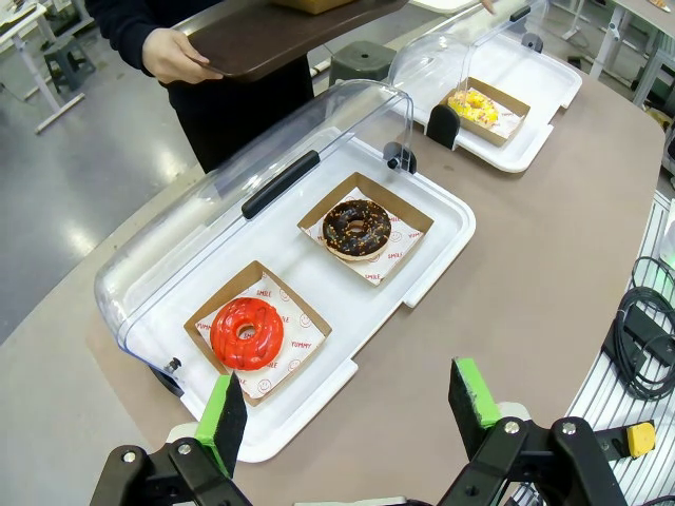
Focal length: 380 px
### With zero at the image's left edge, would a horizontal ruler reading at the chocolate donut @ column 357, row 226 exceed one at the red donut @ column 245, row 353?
Yes.

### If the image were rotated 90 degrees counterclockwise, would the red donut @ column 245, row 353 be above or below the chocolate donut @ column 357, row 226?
Below.

